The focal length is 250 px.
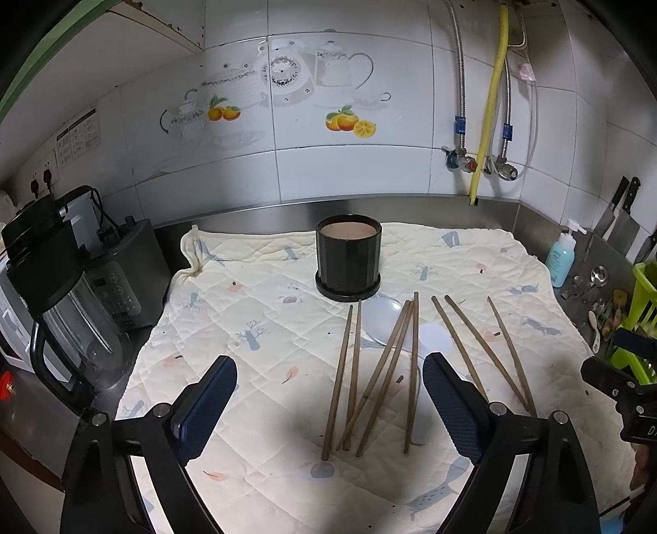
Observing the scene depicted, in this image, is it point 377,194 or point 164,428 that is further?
point 377,194

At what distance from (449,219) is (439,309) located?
27.9 cm

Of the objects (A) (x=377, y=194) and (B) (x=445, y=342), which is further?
(A) (x=377, y=194)

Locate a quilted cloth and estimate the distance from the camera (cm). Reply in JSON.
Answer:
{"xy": [246, 311], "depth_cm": 39.7}

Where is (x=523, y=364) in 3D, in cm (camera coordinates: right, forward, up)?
(28.2, 27.3, -11.5)

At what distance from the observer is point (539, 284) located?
39.6 cm

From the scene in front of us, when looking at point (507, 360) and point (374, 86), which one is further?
point (374, 86)

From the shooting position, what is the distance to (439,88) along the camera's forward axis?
376 millimetres

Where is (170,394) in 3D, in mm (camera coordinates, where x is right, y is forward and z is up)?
(-211, 265, -146)

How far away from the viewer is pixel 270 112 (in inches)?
15.15

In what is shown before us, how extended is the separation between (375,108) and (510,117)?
0.33 metres

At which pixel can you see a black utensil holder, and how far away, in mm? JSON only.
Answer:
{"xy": [348, 255], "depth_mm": 362}

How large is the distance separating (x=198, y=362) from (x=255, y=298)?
5.98 inches

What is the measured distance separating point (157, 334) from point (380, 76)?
0.62 metres

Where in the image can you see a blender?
[53, 296]

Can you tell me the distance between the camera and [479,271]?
1.507ft

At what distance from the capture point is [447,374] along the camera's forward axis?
0.286ft

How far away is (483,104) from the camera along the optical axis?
0.39 metres

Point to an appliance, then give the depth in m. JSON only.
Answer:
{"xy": [122, 270], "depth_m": 0.300}

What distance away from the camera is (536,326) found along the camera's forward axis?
1.061 feet

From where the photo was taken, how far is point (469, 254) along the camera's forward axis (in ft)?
1.66
